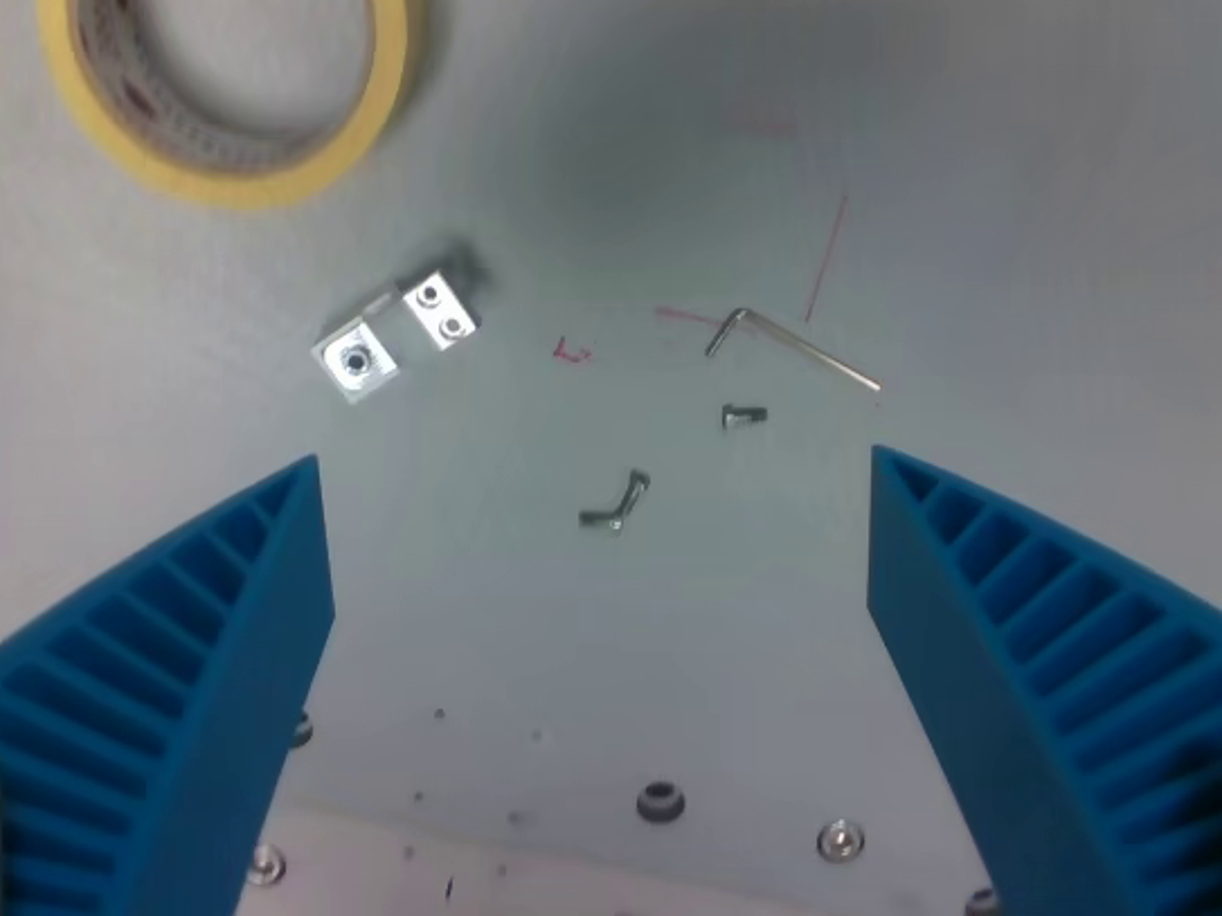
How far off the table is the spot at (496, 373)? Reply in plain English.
It's 0.000 m up.
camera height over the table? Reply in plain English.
The camera is at 0.428 m.
